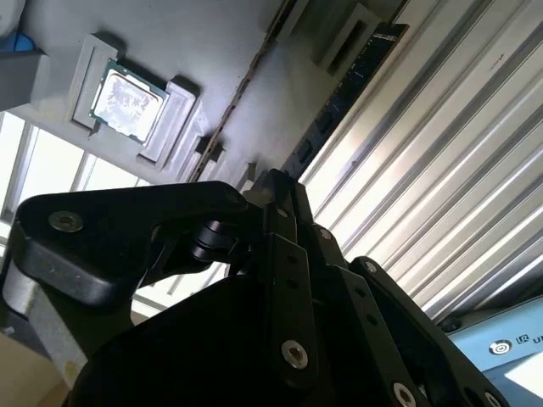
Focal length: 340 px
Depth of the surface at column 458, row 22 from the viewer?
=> 190 mm
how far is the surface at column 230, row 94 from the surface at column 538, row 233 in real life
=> 256 mm
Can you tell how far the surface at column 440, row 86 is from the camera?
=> 207 mm
